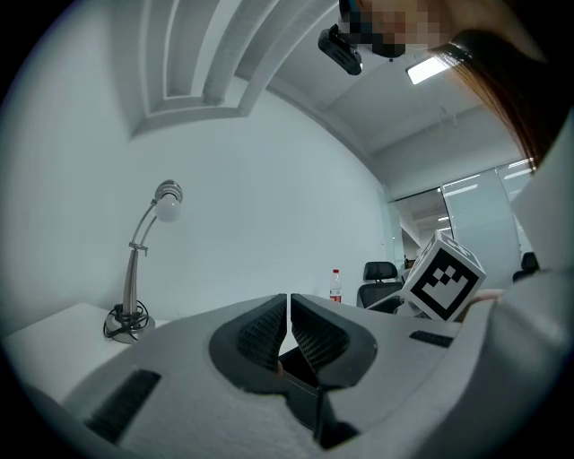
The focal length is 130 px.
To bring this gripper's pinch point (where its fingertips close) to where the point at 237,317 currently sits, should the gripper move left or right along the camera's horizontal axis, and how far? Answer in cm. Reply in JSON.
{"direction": "left", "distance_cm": 3.5}

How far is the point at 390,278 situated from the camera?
112.5cm

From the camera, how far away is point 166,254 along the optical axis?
401mm

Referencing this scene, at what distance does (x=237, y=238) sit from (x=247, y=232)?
0.185ft

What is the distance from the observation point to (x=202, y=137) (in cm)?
55.0

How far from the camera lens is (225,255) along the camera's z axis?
53.1 cm

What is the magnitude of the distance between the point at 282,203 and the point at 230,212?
0.29m

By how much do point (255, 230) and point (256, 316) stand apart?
0.58m

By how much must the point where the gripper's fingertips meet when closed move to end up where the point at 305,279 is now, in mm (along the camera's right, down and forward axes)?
(90, 236, 627)

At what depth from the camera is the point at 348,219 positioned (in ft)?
3.70

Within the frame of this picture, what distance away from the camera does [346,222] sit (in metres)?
1.10

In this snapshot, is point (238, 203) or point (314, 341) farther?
point (238, 203)

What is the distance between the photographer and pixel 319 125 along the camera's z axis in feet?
4.13

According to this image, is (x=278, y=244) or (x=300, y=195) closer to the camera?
(x=278, y=244)

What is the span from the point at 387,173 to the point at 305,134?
2.53 m

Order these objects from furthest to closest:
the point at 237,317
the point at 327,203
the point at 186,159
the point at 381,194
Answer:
the point at 381,194 > the point at 327,203 > the point at 186,159 > the point at 237,317

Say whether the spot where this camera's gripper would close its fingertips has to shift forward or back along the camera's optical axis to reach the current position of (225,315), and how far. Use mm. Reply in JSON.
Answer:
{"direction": "back", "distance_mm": 48}

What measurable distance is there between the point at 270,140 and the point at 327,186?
559 millimetres

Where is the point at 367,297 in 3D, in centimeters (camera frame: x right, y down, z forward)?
(68.5, 59.7, 100.3)

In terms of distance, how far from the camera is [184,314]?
1.269ft

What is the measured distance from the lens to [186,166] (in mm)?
495

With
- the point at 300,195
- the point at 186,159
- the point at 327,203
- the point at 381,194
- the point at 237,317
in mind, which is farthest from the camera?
the point at 381,194

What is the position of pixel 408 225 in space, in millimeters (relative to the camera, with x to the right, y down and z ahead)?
(4113, -102, 3737)

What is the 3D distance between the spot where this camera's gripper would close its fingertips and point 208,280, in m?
0.51

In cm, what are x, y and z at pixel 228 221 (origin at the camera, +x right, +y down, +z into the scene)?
(-26.2, -2.9, 56.4)

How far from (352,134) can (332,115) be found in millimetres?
605

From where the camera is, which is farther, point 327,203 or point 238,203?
point 327,203
